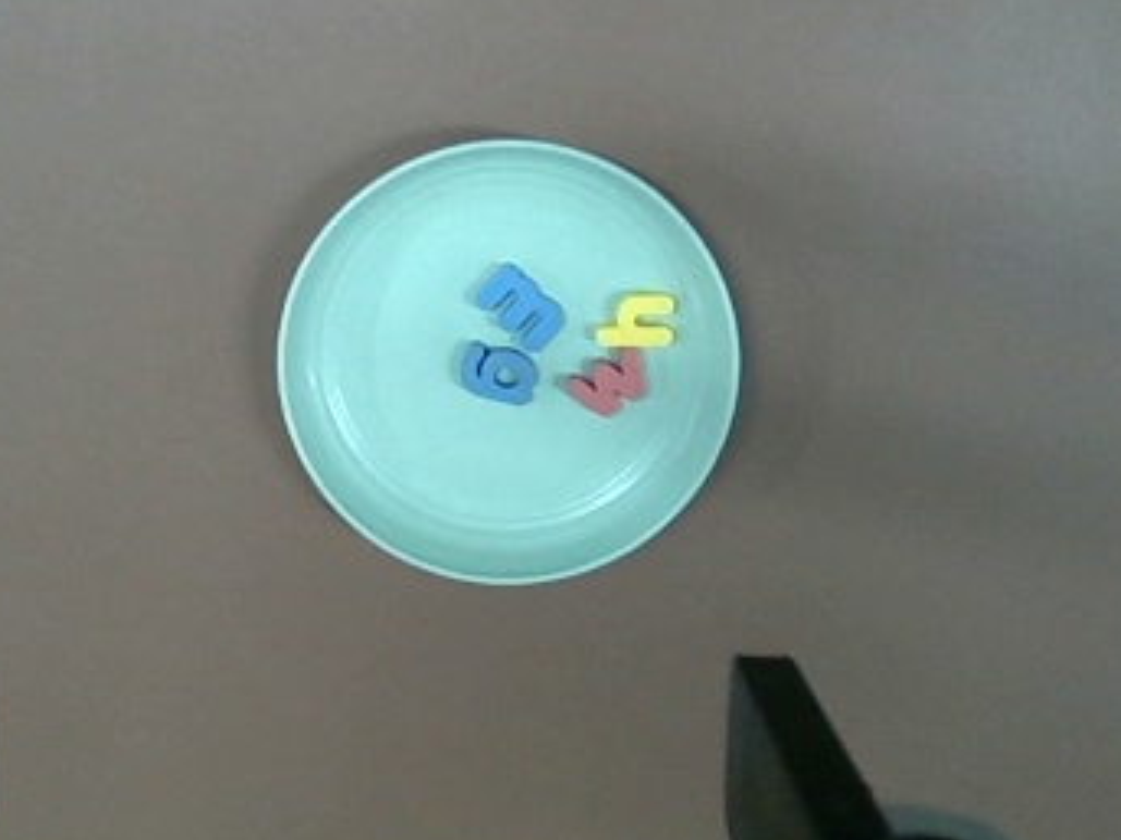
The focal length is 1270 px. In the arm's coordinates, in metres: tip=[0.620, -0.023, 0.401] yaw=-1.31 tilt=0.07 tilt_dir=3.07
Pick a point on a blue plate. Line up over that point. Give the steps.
Blue plate: pixel (403, 374)
Going straight down, the gripper lands at: (435, 242)
Offset right in the picture ~ -0.015 m
Offset up in the picture ~ -0.060 m
Picture right, in the arm's axes = (cos(yaw), sin(yaw)) = (cos(-1.31), sin(-1.31)) = (0.258, -0.966)
Picture up, in the arm's axes = (-sin(yaw), cos(yaw)) = (0.966, 0.258)
Move = offset right * picture right + offset up * picture up = -0.015 * (0.258, -0.966) + (-0.060) * (0.966, 0.258) = (-0.062, -0.001) m
New position = tip + move = (0.620, -0.023) + (-0.062, -0.001) = (0.558, -0.024) m
Length of the move = sqrt((-0.062)**2 + (-0.001)**2) = 0.062 m
Lined up before the move (within 0.02 m)? 0.062 >= 0.02, so no
